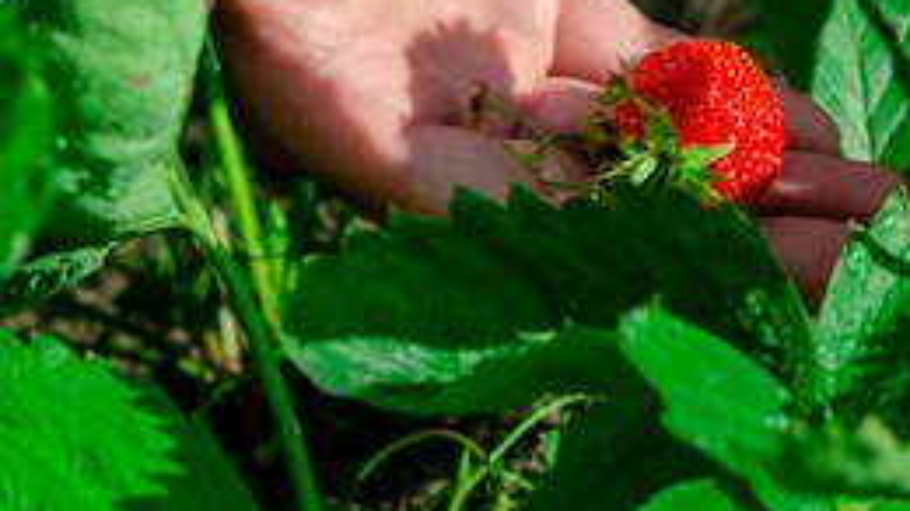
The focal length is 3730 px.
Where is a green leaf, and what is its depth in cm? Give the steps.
Pixel: (533, 302)
Edges: (288, 323), (778, 274)
Apparent size = sqrt((778 - 288)^2 + (323 - 274)^2) = 492 px
Physical size ≈ 8.3 cm
Depth = focal length * physical size / apparent size = 3730 * 8.3 / 492 = 62.9 cm
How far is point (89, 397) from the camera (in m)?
0.62
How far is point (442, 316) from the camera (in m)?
0.63
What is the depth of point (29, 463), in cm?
60.9
